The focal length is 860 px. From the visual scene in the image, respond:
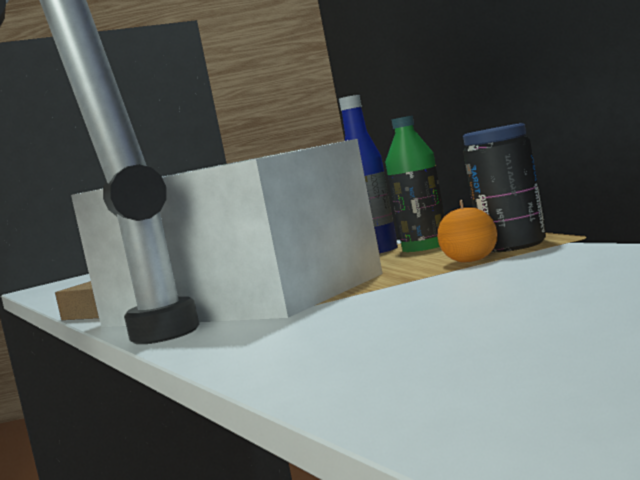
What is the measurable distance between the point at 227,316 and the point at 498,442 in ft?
1.767

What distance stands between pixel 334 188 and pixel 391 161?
216mm

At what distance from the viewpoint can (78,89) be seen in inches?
35.41

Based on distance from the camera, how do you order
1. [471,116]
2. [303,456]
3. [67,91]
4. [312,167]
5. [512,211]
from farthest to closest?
[67,91], [471,116], [512,211], [312,167], [303,456]

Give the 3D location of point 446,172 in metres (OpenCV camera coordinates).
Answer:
(0.260, -0.139, 1.773)

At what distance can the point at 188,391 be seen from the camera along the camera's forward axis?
2.419 ft

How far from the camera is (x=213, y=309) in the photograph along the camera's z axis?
97.2cm

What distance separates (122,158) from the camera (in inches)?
35.75

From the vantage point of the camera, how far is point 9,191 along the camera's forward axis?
5.649 feet

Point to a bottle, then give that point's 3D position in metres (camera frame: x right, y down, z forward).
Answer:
[414,188], at (0.130, -0.071, 1.190)

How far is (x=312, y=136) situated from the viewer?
12.972 feet

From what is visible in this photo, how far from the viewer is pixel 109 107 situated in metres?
0.902

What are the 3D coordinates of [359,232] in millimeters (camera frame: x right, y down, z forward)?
(48, -9, 1040)

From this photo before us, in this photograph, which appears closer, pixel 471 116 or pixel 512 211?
pixel 512 211

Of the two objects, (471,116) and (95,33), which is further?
(471,116)

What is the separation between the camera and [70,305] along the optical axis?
3.926 feet

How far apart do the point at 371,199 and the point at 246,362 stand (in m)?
0.540

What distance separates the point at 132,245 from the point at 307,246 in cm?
18.9
